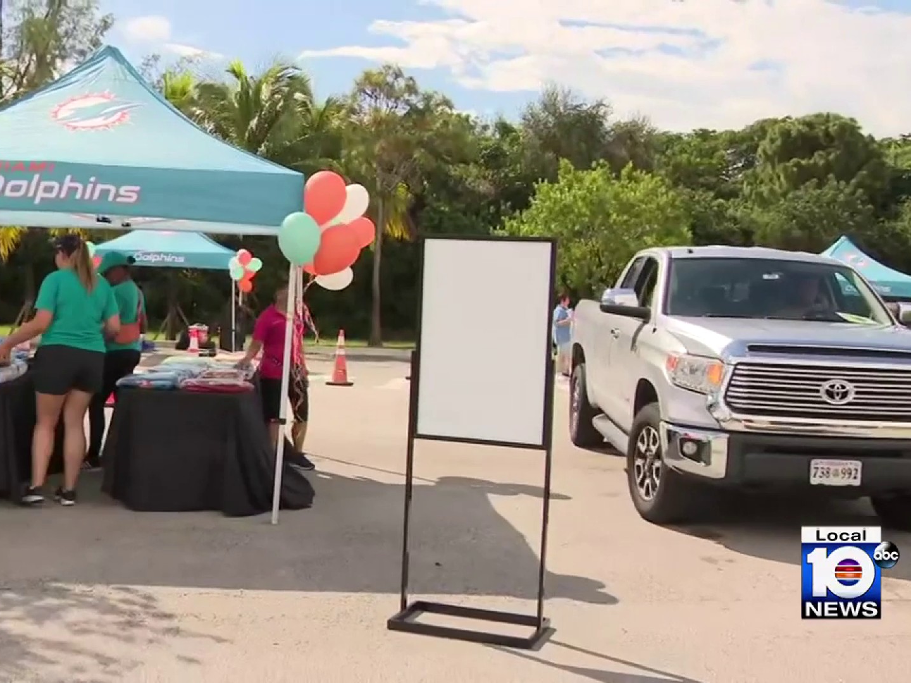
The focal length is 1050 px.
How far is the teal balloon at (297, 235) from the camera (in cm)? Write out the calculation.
Endpoints: (300, 211), (301, 266)
Actual size ≈ 36.2 cm
Apparent size = √((301 − 300)² + (266 − 211)²) = 55 px
Depth = focal length × actual size ÷ apparent size = 1050 × 36.2 ÷ 55 = 691.1 cm
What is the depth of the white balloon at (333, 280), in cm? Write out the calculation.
Endpoints: (313, 281), (353, 270)
Actual size ≈ 36.1 cm
Apparent size = √((353 − 313)² + (281 − 270)²) = 41 px
Depth = focal length × actual size ÷ apparent size = 1050 × 36.1 ÷ 41 = 924.5 cm
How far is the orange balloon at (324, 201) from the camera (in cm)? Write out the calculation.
Endpoints: (322, 170), (321, 225)
Actual size ≈ 38.5 cm
Apparent size = √((322 − 321)² + (225 − 170)²) = 55 px
Depth = focal length × actual size ÷ apparent size = 1050 × 38.5 ÷ 55 = 735.0 cm
